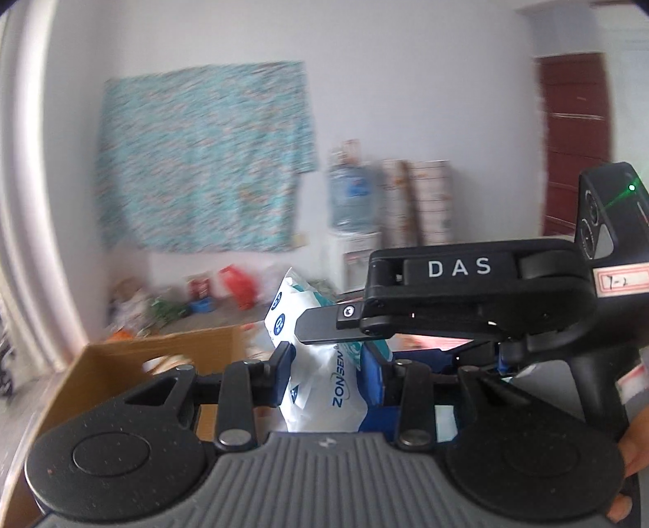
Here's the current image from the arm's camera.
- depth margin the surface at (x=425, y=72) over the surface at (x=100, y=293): 0.36 metres
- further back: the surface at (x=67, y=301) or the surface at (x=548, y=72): the surface at (x=548, y=72)
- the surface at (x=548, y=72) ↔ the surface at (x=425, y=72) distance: 1.48 metres
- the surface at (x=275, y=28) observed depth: 1.48 metres
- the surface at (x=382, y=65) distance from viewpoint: 1.70 metres
